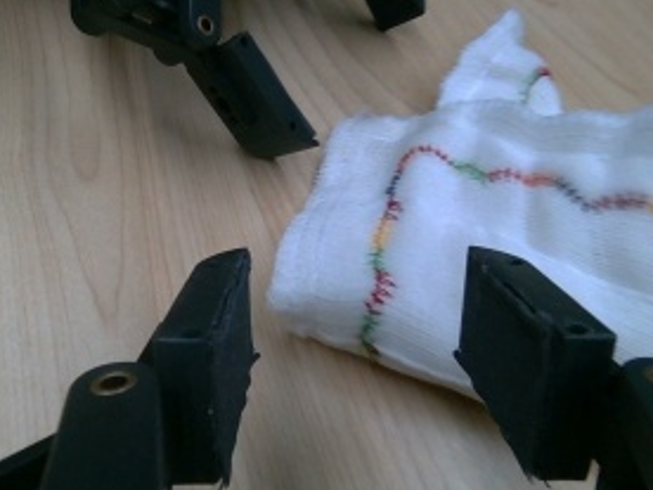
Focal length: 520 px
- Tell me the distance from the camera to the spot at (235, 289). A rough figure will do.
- Approximately 3 inches.
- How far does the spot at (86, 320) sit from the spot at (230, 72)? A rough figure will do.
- That's roughly 3 inches.
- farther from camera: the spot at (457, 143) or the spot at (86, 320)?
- The spot at (457, 143) is more distant.
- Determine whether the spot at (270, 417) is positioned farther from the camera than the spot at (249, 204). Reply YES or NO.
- NO
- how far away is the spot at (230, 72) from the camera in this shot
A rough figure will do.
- Around 6 inches.
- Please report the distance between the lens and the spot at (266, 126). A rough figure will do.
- 6 inches or so.
